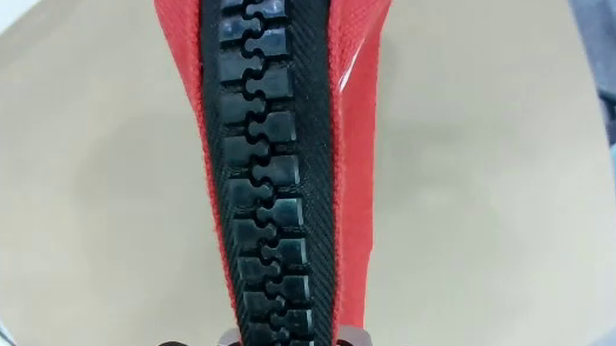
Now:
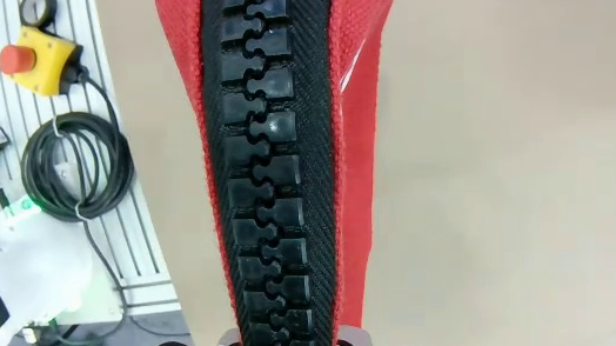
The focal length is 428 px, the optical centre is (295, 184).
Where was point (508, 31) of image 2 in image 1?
hidden
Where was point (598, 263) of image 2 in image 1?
[470, 289]
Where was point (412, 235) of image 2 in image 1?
[212, 304]
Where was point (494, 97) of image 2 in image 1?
hidden
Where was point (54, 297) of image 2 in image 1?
out of view
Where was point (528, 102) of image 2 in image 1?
hidden
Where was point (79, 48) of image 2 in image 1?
out of view
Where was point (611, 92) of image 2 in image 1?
[432, 79]
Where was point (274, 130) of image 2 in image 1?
moved
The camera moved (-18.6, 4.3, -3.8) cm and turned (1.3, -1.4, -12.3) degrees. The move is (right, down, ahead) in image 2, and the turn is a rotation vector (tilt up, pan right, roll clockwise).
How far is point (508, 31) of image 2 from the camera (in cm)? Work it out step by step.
Same point in image 1: hidden, so can't triangulate
Depth by eye ~ 32.5 cm
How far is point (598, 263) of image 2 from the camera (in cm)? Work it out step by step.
Same point in image 1: (470, 289)
Lens distortion: too large to triangulate
Depth by eye ~ 36.3 cm
